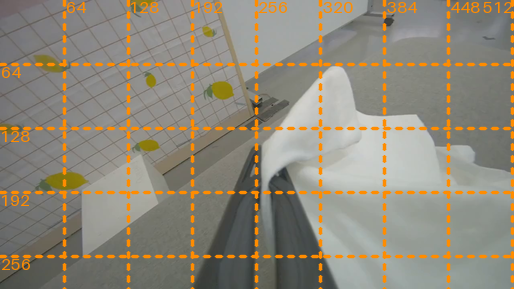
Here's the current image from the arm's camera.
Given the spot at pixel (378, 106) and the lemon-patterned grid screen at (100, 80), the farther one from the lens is the lemon-patterned grid screen at (100, 80).
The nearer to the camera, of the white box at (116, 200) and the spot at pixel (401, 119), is the spot at pixel (401, 119).
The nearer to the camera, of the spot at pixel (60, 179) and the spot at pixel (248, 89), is the spot at pixel (60, 179).
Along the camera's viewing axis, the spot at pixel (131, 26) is 50.0 cm out.
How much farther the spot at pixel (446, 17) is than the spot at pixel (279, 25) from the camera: 20.3 cm.
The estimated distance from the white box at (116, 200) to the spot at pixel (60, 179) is 19.4 cm.
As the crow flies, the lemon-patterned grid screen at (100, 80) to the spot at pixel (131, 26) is 16.7 cm.
